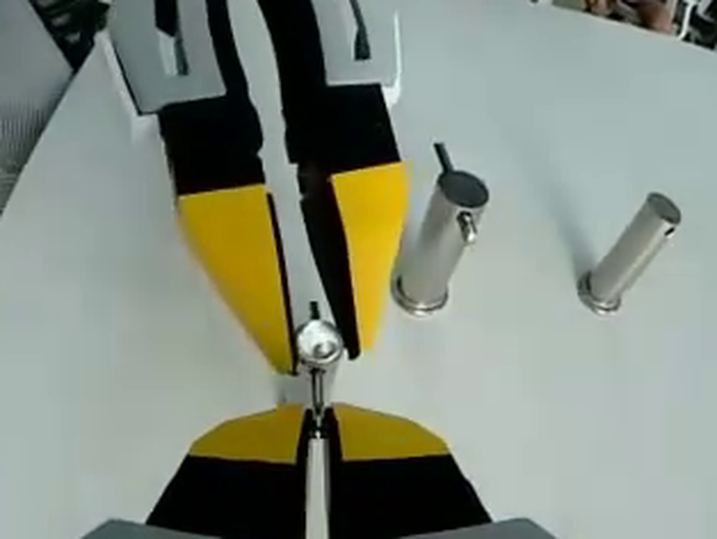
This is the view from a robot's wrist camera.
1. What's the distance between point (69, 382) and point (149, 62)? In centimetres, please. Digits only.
12.9
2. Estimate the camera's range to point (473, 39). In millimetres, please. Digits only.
393
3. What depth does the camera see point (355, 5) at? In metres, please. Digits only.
0.120
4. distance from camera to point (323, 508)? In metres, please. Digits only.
0.153
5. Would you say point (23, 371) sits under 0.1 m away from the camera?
No
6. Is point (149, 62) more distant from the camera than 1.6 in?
Yes
